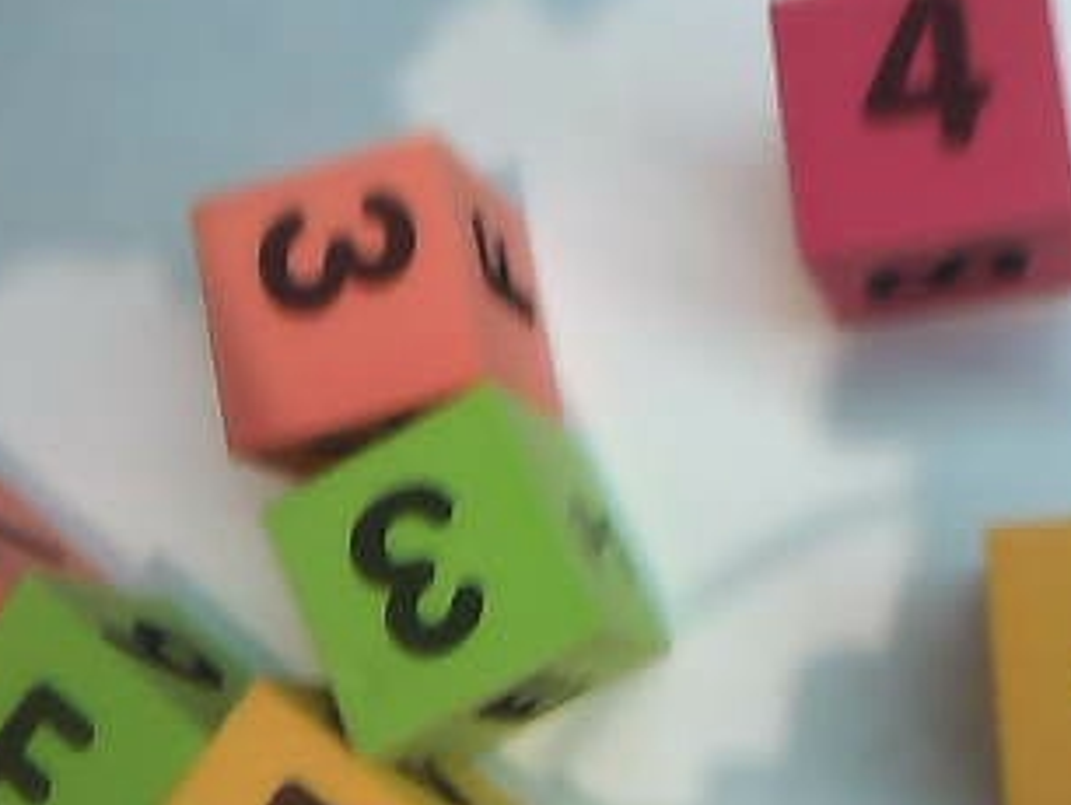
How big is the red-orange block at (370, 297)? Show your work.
True span ~ 6.7 cm
Edges: (211, 332), (533, 263)
Span in pixels = sqrt((533 - 211)**2 + (332 - 263)**2) = 329 px
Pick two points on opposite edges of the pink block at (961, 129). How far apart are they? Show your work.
True span ~ 4.9 cm
Edges: (788, 157), (1065, 113)
Span in pixels = sqrt((1065 - 788)**2 + (157 - 113)**2) = 280 px
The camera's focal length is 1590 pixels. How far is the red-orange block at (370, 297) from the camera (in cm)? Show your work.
Distance from the camera = focal length * true span / span in pixels = 1590 * 6.7 / 329 = 32.4 cm
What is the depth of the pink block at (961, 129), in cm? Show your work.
Distance from the camera = focal length * true span / span in pixels = 1590 * 4.9 / 280 = 27.8 cm
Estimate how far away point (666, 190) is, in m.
0.34
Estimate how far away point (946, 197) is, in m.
0.28
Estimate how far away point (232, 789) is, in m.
0.29
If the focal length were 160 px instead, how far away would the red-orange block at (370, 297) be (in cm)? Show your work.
Distance from the camera = focal length * true span / span in pixels = 160 * 6.7 / 329 = 3.3 cm
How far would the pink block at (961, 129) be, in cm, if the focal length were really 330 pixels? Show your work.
Distance from the camera = focal length * true span / span in pixels = 330 * 4.9 / 280 = 5.8 cm
